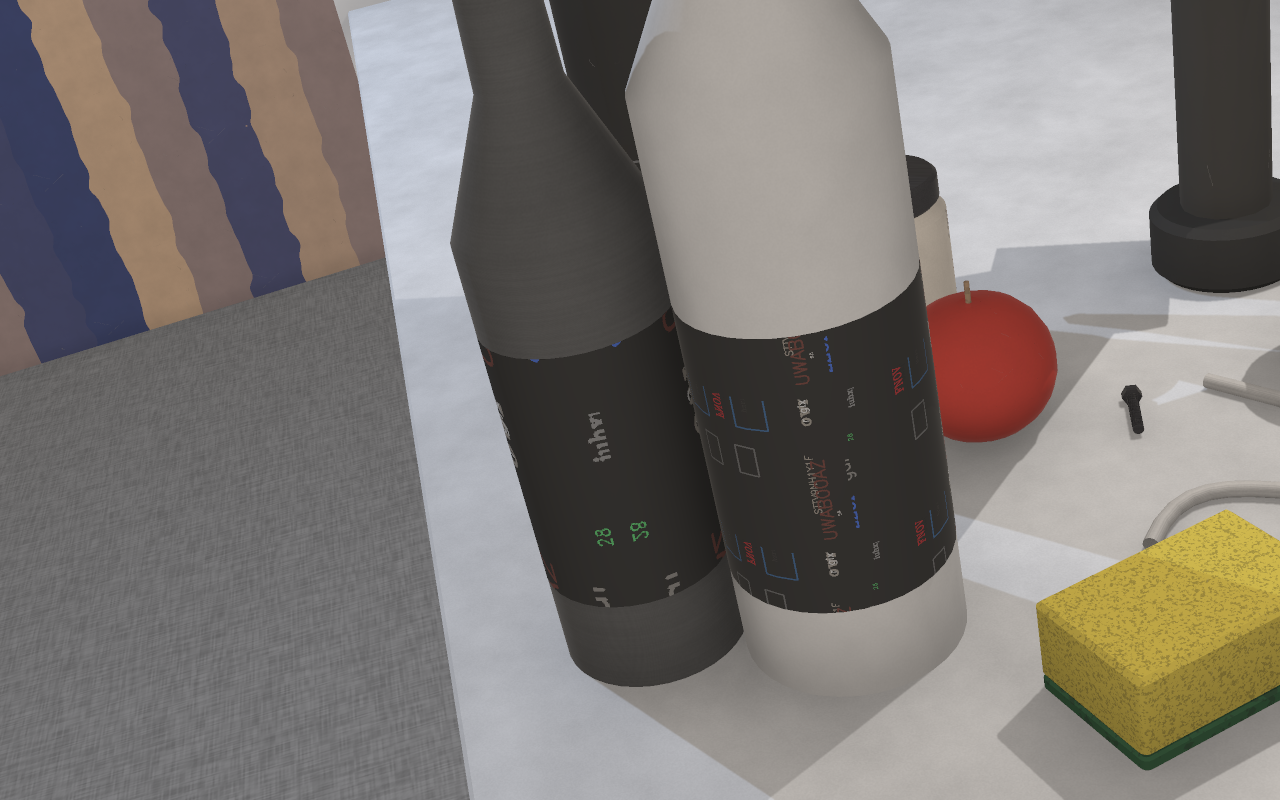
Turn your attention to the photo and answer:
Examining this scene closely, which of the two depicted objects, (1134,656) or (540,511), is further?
(540,511)

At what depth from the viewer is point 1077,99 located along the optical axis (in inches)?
41.53

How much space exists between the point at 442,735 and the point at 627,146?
148.4 cm

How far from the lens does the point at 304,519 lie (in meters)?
2.610

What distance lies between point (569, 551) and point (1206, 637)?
22.8 cm

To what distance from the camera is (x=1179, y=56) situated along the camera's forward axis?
2.523 ft

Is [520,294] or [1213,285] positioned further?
[1213,285]

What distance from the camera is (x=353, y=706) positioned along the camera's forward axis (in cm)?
216.2

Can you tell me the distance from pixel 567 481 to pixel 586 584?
48mm

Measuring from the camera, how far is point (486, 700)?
25.45 inches

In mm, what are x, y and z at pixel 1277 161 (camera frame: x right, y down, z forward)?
(363, -136, 916)

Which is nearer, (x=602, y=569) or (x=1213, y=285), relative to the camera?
(x=602, y=569)

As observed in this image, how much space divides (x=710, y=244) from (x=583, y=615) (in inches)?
6.94

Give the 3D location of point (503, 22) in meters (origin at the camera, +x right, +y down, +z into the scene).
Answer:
(-0.044, -0.123, 0.525)

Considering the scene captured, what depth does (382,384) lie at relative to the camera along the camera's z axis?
296.9 cm

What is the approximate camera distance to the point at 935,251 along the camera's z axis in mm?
772

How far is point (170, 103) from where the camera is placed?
3228 mm
